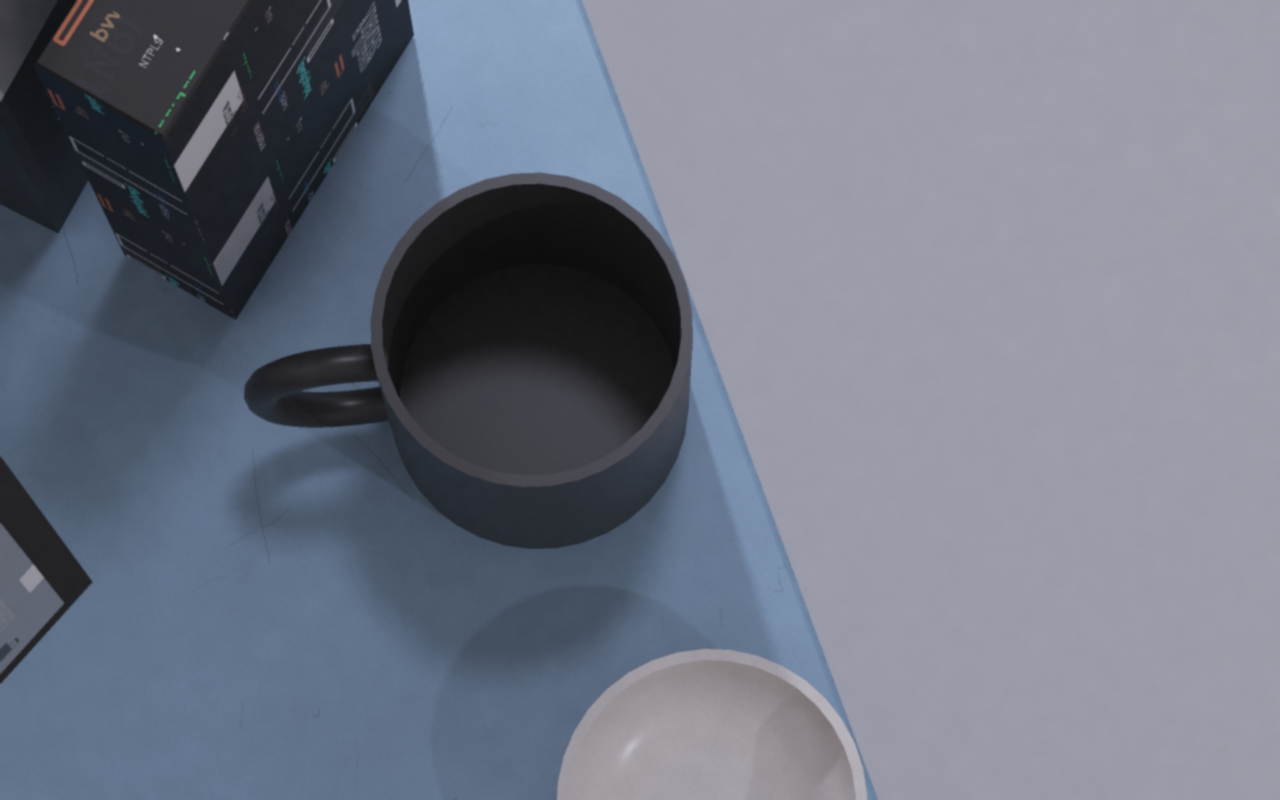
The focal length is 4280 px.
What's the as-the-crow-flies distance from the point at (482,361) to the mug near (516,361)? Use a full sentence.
As the crow flies, the point at (482,361) to the mug near (516,361) is 0.010 m.
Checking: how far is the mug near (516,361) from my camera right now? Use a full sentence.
In camera coordinates, the mug near (516,361) has a depth of 1.196 m.
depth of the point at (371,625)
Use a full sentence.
Relative to the camera, the point at (371,625) sits at a depth of 1.185 m.
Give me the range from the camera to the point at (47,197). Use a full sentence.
The estimated depth of the point at (47,197) from the camera is 1.176 m.
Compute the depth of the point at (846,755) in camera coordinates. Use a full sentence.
The range from the camera to the point at (846,755) is 1.154 m.
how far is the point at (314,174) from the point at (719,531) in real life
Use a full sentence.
The point at (314,174) lies at a distance from the point at (719,531) of about 0.151 m.
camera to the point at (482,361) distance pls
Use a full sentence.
The image puts the point at (482,361) at a depth of 1.196 m.
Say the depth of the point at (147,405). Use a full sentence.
The point at (147,405) is at a depth of 1.197 m.
